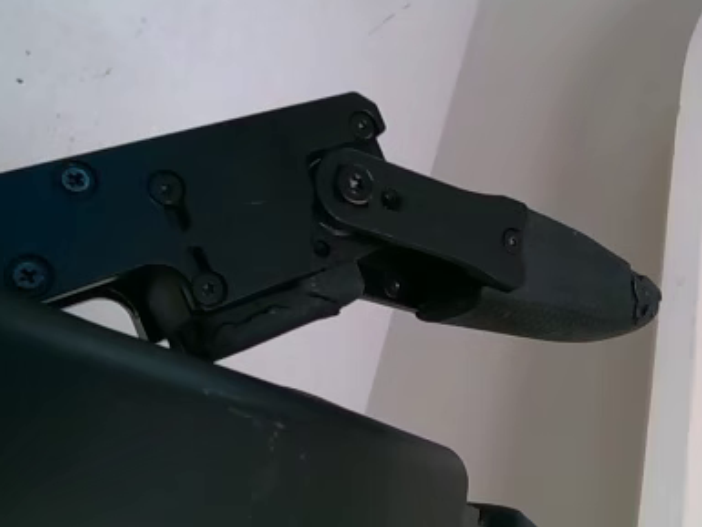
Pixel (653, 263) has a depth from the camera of 77cm.
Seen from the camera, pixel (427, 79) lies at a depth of 68cm.
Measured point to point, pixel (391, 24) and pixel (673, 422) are 40cm apart.
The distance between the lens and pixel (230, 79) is 40cm.
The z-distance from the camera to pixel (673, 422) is 56cm.
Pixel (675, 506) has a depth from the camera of 53cm.
